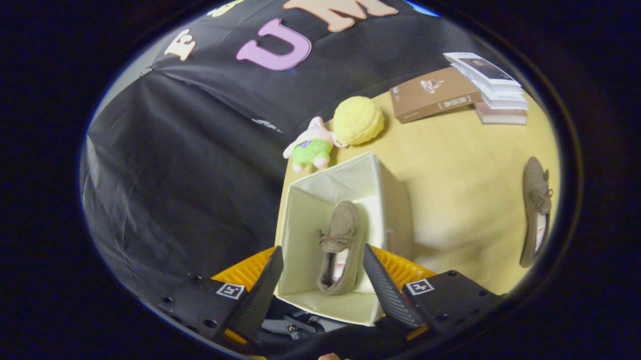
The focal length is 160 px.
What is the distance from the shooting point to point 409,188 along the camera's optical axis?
1.046 feet

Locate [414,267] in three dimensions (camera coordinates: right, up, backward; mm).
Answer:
(64, -66, -90)

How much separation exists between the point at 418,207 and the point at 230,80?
3.224 ft

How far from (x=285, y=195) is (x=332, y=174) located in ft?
1.425

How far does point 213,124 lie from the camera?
61.6cm

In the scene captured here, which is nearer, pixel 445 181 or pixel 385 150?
pixel 445 181

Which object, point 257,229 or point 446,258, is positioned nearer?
point 446,258

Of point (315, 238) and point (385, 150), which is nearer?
point (315, 238)

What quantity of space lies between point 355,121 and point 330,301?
46.0 centimetres

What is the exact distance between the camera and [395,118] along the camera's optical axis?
42.5 centimetres

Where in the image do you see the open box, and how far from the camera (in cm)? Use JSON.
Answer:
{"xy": [385, 200], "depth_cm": 19.3}

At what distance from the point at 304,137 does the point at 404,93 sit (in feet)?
1.204

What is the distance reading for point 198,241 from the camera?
17.71 inches

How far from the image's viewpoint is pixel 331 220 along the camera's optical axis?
41.2 cm

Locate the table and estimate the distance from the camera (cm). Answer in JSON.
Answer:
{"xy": [460, 165], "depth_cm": 25.2}

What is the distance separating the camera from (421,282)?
0.215 feet

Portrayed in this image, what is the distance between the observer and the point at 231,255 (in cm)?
54.9

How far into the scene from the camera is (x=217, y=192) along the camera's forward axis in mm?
590

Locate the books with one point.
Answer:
(490,84)

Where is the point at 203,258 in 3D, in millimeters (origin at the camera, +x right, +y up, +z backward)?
(-456, -311, -436)
